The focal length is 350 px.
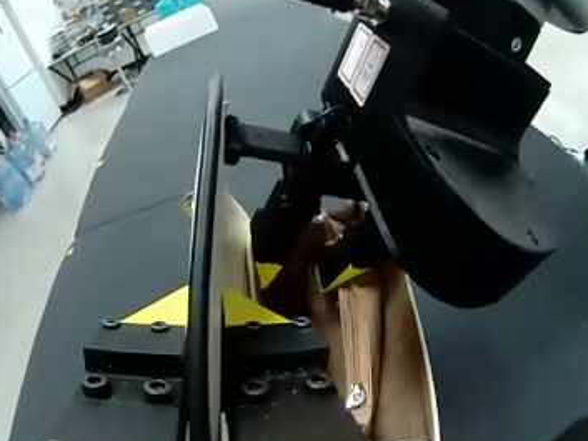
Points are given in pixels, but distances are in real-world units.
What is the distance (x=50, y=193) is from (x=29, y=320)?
1457 millimetres

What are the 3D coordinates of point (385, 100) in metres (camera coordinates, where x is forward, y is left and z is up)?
(0.114, -0.033, 0.039)

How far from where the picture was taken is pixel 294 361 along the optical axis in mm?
82

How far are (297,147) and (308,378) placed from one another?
0.322 feet

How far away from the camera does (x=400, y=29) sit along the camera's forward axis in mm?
105

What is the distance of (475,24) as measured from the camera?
3.71 inches

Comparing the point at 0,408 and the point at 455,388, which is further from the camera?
the point at 0,408

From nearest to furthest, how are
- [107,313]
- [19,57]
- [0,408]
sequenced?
[107,313] < [0,408] < [19,57]

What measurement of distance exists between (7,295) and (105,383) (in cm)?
236.6

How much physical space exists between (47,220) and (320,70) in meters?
2.416

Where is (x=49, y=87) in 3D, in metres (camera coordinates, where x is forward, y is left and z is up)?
(4.027, 3.578, 1.930)

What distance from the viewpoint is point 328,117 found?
139 millimetres

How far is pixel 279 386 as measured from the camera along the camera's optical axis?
0.077 metres

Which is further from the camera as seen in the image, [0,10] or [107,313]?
[0,10]

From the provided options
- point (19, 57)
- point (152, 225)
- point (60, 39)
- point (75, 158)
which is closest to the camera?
point (152, 225)

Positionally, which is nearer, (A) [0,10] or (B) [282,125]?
(B) [282,125]

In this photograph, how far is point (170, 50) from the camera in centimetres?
129.0

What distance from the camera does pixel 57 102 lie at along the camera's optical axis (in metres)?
4.172

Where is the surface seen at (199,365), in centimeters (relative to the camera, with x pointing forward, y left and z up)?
(7.5, 2.0, -3.4)

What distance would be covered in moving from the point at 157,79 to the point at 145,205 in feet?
2.309

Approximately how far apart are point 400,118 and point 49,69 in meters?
5.794

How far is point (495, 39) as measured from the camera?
9.4cm

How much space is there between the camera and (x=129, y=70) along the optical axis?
452.5 centimetres
